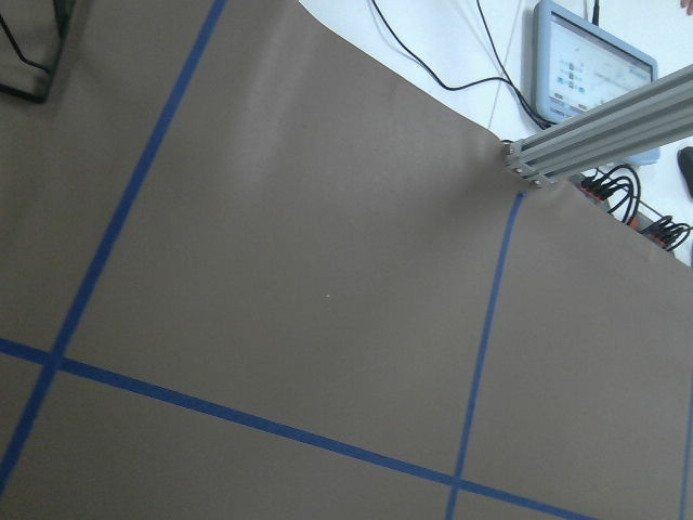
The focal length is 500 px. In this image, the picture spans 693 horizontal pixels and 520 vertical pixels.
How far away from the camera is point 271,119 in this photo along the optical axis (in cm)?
49.0

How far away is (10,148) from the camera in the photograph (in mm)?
390

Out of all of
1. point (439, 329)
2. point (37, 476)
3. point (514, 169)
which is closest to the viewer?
point (37, 476)

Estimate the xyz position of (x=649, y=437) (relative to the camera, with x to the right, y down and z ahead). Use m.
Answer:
(0.407, 0.236, 0.674)

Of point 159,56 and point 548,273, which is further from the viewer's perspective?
point 548,273

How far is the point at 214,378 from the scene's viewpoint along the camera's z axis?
437 millimetres

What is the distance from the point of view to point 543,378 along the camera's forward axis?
0.604 meters

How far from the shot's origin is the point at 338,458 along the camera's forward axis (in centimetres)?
47.7

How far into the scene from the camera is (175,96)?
0.452 meters

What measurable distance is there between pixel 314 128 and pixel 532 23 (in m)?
0.544

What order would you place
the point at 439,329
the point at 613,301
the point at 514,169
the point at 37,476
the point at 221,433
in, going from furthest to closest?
the point at 613,301
the point at 514,169
the point at 439,329
the point at 221,433
the point at 37,476

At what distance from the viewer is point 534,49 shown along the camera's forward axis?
2.707ft

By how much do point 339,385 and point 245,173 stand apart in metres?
0.221

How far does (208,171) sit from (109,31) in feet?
0.470

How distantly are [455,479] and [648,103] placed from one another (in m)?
0.415

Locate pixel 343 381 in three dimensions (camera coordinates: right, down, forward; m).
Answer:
(-0.003, 0.117, 0.490)

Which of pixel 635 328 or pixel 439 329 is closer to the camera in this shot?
pixel 439 329

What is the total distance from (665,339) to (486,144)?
1.301 ft

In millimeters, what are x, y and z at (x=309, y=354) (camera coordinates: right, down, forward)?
(-36, 88, 477)

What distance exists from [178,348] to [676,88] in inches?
19.23

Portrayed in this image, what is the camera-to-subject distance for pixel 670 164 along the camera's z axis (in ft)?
3.158

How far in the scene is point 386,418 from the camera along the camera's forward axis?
504 mm

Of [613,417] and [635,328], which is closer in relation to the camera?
[613,417]
